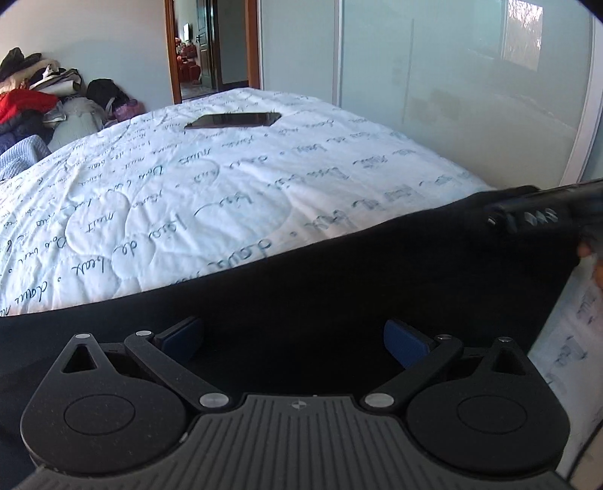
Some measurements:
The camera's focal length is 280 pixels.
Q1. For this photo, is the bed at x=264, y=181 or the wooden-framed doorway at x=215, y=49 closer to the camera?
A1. The bed

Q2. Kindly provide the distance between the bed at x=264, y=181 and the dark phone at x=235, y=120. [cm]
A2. ~22.7cm

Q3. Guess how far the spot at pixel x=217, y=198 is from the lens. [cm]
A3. ~24.5cm

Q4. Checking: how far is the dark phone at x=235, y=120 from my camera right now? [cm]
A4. ~42.4cm

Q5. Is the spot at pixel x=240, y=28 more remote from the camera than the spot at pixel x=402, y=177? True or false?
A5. True

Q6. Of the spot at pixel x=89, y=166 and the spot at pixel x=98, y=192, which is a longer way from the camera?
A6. The spot at pixel x=89, y=166

